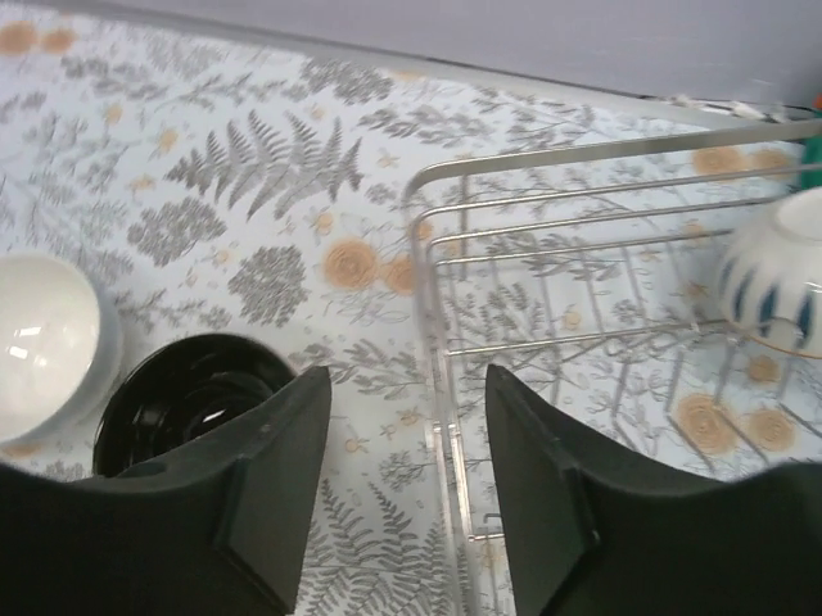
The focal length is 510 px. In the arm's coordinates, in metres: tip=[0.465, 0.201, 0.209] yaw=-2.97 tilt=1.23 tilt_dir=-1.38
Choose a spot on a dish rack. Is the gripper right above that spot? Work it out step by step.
Dish rack: at (564, 245)
Spot straight below the gripper: (425, 445)
Gap right in the picture ~ 0.102 m
Gap up in the picture ~ 0.142 m
Picture right, in the arm's axes = (cos(yaw), sin(yaw)) = (cos(-2.97), sin(-2.97)) = (-0.985, -0.171)
Picture up, in the arm's axes = (-sin(yaw), cos(yaw)) = (0.171, -0.985)
Move = gap right * picture right + gap up * picture up = 0.102 * (-0.985, -0.171) + 0.142 * (0.171, -0.985) = (-0.076, -0.157) m
Goal = tip + move = (0.465, 0.201) + (-0.076, -0.157) = (0.389, 0.044) m
Length of the move = sqrt((-0.076)**2 + (-0.157)**2) = 0.174 m
Lined up (within 0.02 m)? 0.174 >= 0.02, so no
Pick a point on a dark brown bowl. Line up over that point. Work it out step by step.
Dark brown bowl: at (189, 392)
Spot straight below the gripper: (425, 445)
Gap right in the picture ~ -0.134 m
Gap up in the picture ~ 0.024 m
Picture right, in the arm's axes = (cos(yaw), sin(yaw)) = (cos(-2.97), sin(-2.97)) = (-0.985, -0.171)
Picture up, in the arm's axes = (-sin(yaw), cos(yaw)) = (0.171, -0.985)
Move = gap right * picture right + gap up * picture up = -0.134 * (-0.985, -0.171) + 0.024 * (0.171, -0.985) = (0.136, -0.001) m
Goal = tip + move = (0.465, 0.201) + (0.136, -0.001) = (0.601, 0.200) m
Length of the move = sqrt(0.136**2 + (-0.001)**2) = 0.136 m
Lined up already (within 0.02 m)? 0.136 >= 0.02, so no
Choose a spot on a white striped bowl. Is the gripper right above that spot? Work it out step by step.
White striped bowl: at (773, 276)
Spot straight below the gripper: (425, 445)
Gap right in the picture ~ 0.184 m
Gap up in the picture ~ 0.076 m
Picture right, in the arm's axes = (cos(yaw), sin(yaw)) = (cos(-2.97), sin(-2.97)) = (-0.985, -0.171)
Picture up, in the arm's axes = (-sin(yaw), cos(yaw)) = (0.171, -0.985)
Move = gap right * picture right + gap up * picture up = 0.184 * (-0.985, -0.171) + 0.076 * (0.171, -0.985) = (-0.168, -0.106) m
Goal = tip + move = (0.465, 0.201) + (-0.168, -0.106) = (0.297, 0.095) m
Length of the move = sqrt((-0.168)**2 + (-0.106)**2) = 0.199 m
Lined up (within 0.02 m)? 0.199 >= 0.02, so no
